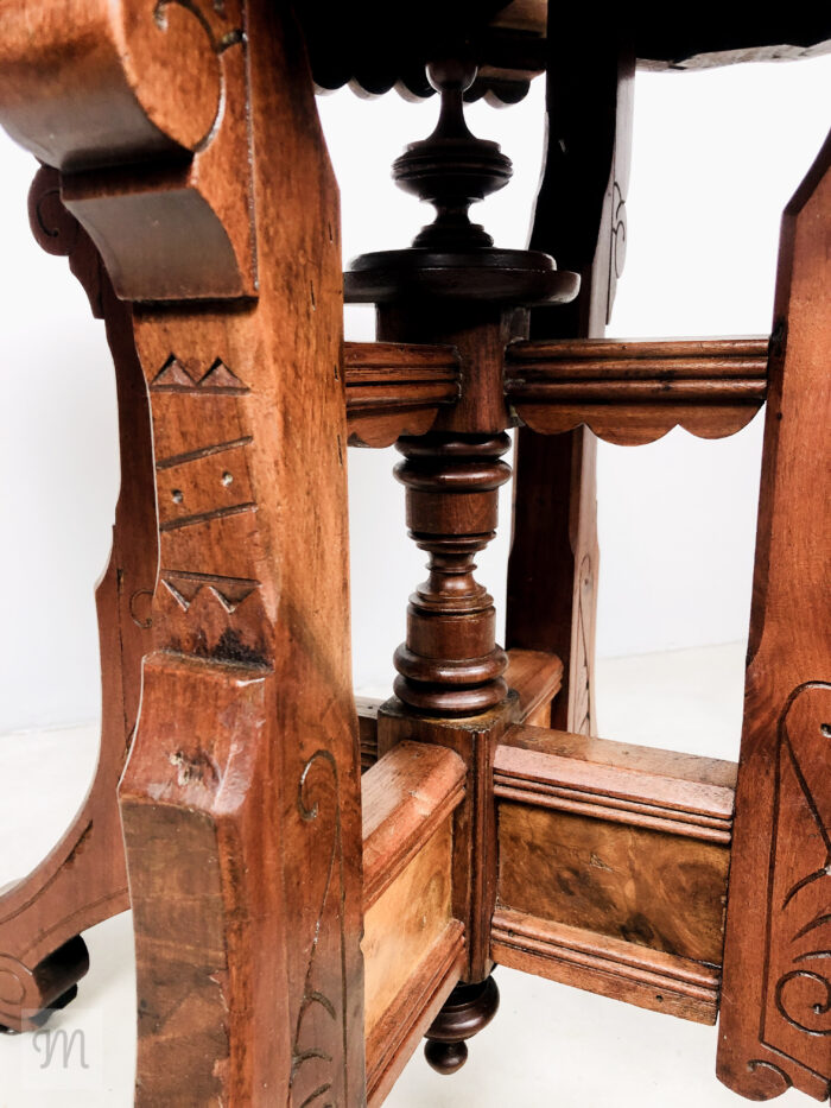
From the camera's point of view, which is nearer: the curved wooden support at column 636, row 386 or the turned wooden foot at column 460, row 1024? The curved wooden support.
Can you tell how far the wooden stretcher rail at column 407, row 903 is from the camera in centimetres? 64.5 cm.
which of point column 277, row 592 and the turned wooden finial at column 452, row 166 does the camera see from farther away The turned wooden finial at column 452, row 166.
Q: distance between the turned wooden foot at column 460, row 1024 and the turned wooden spindle at column 460, row 488 in centimetres? 29.0 cm.
how far is point column 183, row 112 from the curved wooden support at column 636, row 386 in real life
(Unit: centimetres) 25.2 cm.
Looking at this photo, would you say the turned wooden spindle at column 460, row 488 is nearer to the camera than point column 822, row 386? No.
What distance is point column 183, row 112 from the camera at in centimetres? 45.7 cm.
What is the distance between the wooden stretcher rail at column 407, row 903 and the turned wooden finial at column 452, row 166, measured point to point in centimetres? 36.1 cm.
